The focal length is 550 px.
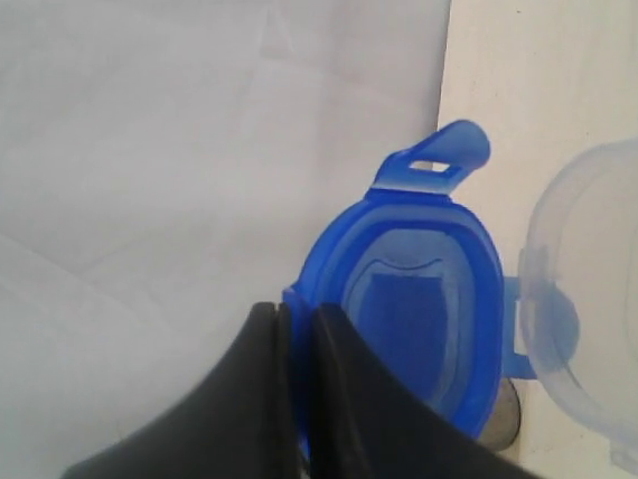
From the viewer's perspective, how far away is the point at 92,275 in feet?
1.370

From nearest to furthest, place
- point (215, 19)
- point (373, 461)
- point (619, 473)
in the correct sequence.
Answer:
1. point (373, 461)
2. point (619, 473)
3. point (215, 19)

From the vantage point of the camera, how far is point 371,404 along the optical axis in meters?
0.078

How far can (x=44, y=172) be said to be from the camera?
0.406m

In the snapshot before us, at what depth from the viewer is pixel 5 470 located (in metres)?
0.402

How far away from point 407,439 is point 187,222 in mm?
391

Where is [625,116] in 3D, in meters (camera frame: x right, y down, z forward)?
(0.183, -0.073, 0.335)

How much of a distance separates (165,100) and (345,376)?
1.281 feet

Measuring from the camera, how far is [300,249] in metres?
0.474

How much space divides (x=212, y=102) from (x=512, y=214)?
252 mm

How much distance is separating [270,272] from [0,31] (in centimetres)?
27.1

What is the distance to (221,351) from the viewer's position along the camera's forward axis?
1.486ft

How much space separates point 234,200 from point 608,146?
270 millimetres

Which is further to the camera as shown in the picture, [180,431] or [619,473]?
[619,473]

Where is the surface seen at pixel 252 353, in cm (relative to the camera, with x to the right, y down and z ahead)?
(-1.2, 2.0, 9.6)

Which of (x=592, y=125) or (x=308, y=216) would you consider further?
(x=308, y=216)

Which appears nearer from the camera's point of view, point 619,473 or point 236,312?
point 619,473

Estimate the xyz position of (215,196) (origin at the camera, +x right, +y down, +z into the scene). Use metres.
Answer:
(-0.085, -0.035, 0.447)

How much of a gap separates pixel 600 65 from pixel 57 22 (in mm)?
381

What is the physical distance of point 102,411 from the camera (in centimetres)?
42.3

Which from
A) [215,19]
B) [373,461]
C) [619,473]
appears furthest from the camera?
[215,19]

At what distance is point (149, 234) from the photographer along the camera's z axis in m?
0.430

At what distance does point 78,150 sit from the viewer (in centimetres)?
41.3
